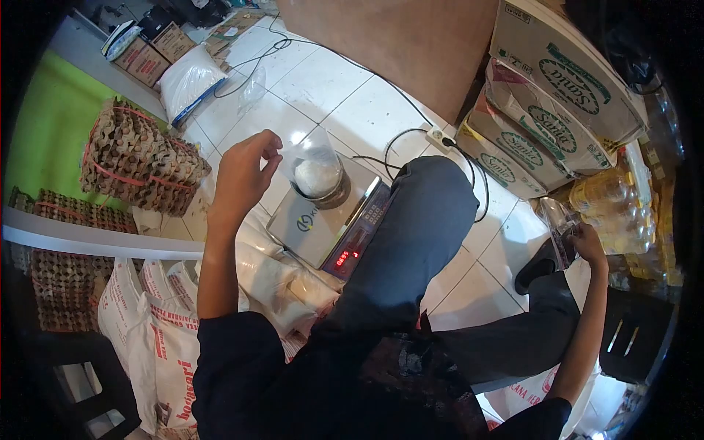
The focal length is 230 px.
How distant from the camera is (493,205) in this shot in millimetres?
697

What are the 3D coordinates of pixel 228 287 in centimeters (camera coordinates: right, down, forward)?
(-18.1, 10.4, 29.4)

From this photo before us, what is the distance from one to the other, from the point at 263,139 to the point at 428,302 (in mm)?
693

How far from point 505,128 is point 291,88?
0.916 metres

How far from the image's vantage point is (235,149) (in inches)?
9.86

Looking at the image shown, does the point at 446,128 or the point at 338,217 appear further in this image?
the point at 446,128

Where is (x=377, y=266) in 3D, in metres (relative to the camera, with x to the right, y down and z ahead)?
(0.040, 0.066, 0.302)

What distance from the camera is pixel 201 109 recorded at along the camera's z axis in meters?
1.037

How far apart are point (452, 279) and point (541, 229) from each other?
1.456 ft

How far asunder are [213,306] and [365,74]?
101.9cm

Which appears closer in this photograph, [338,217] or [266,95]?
[338,217]

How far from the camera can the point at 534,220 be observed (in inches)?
25.70

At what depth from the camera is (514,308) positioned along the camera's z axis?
1.988 feet

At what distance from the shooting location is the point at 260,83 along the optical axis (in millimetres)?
959

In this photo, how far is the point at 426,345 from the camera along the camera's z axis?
1.233 ft

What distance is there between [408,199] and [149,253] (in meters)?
0.739

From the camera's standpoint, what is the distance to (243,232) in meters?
0.614

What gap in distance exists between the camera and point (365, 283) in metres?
0.320

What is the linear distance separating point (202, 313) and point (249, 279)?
294 mm

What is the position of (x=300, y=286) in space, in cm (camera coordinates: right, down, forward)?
(-14.6, 21.1, 65.8)

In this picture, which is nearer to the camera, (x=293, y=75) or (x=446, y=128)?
(x=446, y=128)
